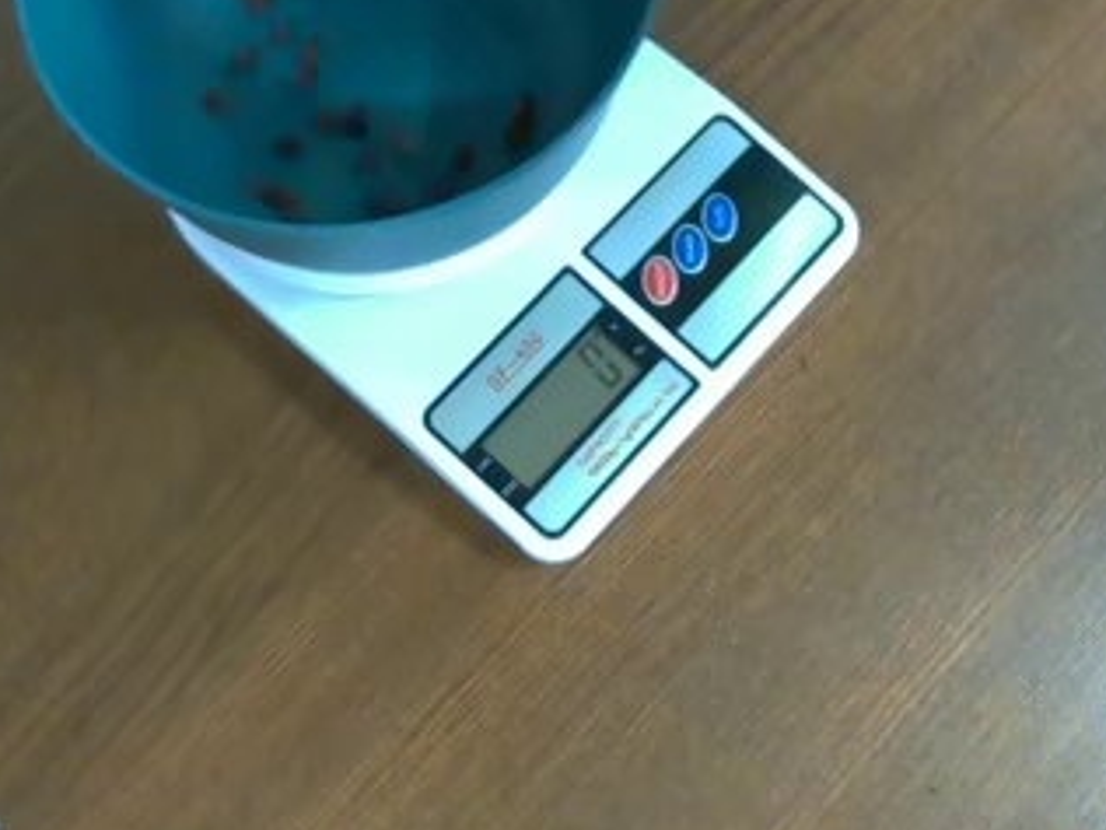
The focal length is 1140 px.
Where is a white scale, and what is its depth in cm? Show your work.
Position in the image: (547, 351)
Edges: (365, 403), (675, 61)
Size in the image = √((675 - 365)² + (403 - 61)²) = 462 px
True size ≈ 15.3 cm
Distance from the camera = focal length × true size / size in the image = 1140 × 15.3 / 462 = 37.8 cm
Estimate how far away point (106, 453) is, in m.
0.37
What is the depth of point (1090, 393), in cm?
36.5
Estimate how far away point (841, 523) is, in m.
0.36
